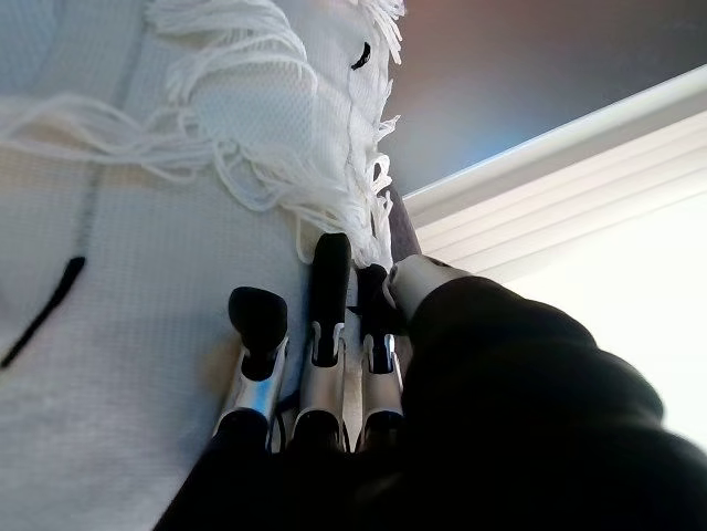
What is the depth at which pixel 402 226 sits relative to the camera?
0.657 meters

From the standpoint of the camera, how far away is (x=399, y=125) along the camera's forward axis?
835mm
